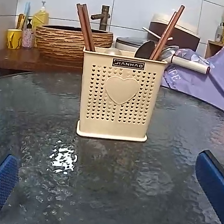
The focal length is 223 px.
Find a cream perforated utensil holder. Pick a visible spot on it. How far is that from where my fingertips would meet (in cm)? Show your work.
Where the fingertips would meet: at (107, 147), depth: about 13.1 cm
Cream perforated utensil holder: at (121, 94), depth: about 38.1 cm
Ahead = object depth - fingertip depth = 38.1 - 13.1 = 25.0 cm
Right of the fingertips: about 2.5 cm
Down from the fingertips: about -2.6 cm
Total distance = sqrt(ahead^2 + right^2 + down^2) = sqrt(25.0^2 + 2.5^2 + (-2.6)^2) = 25.3 cm
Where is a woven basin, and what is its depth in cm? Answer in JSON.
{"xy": [68, 38], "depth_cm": 91.6}
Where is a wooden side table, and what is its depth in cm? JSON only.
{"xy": [21, 60], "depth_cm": 92.3}
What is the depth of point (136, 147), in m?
0.39
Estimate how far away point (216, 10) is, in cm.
136.7
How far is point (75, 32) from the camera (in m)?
0.92
